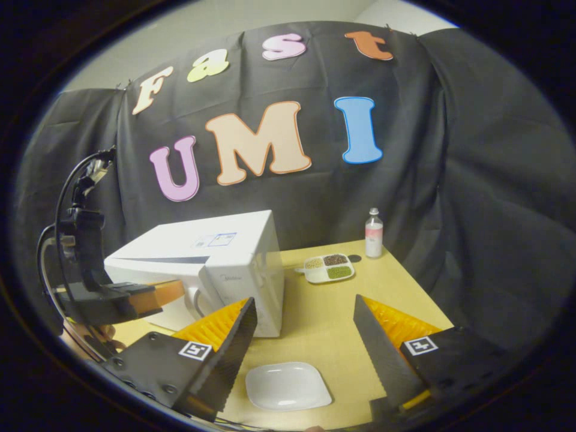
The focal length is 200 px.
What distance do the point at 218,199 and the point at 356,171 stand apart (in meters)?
0.547

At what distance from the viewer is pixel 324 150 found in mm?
636

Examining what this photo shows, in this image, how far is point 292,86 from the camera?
0.555 meters

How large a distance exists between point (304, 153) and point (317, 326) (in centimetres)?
60.7

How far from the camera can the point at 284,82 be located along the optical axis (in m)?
0.551

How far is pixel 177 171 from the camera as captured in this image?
710 millimetres

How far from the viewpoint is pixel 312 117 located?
1.951 feet

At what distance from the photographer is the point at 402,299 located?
38.1 centimetres

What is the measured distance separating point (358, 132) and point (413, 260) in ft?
2.284

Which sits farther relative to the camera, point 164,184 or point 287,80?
point 164,184

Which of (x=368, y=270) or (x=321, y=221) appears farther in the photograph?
(x=321, y=221)

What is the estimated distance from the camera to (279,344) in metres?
0.334

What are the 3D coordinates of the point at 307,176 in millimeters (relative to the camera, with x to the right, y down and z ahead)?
(69, -164, 675)

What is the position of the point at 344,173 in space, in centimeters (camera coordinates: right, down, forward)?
(20.5, -17.9, 66.1)

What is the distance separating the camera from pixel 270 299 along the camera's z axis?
349 mm

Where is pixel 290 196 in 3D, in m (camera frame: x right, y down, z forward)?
(0.010, -0.082, 0.705)

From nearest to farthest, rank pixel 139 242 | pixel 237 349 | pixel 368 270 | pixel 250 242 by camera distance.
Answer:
pixel 237 349 < pixel 250 242 < pixel 139 242 < pixel 368 270

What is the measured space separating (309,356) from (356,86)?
0.942m

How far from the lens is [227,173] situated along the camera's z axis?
68.8cm

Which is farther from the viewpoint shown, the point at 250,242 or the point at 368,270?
the point at 368,270

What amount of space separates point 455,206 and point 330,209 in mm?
560

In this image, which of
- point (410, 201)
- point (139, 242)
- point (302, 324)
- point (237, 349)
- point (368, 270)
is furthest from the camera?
point (410, 201)

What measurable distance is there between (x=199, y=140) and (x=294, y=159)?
0.399m
